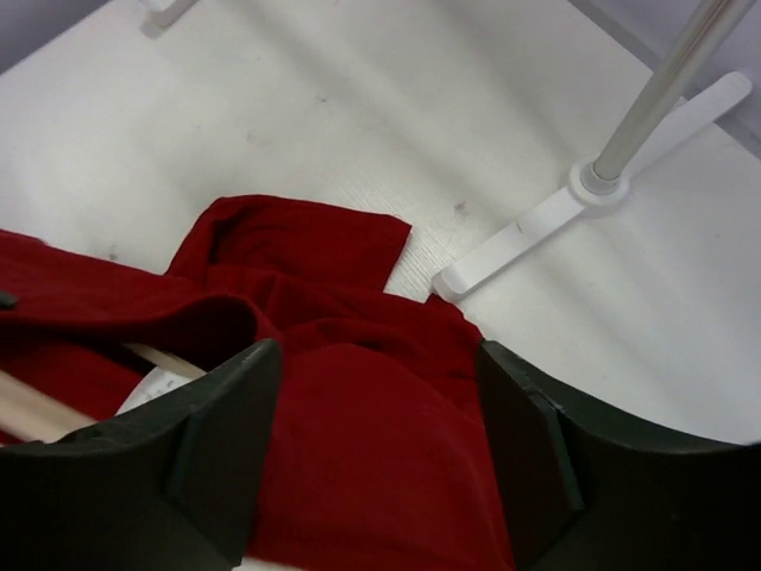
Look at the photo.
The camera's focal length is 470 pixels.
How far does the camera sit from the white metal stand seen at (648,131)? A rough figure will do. The depth is 349 mm.
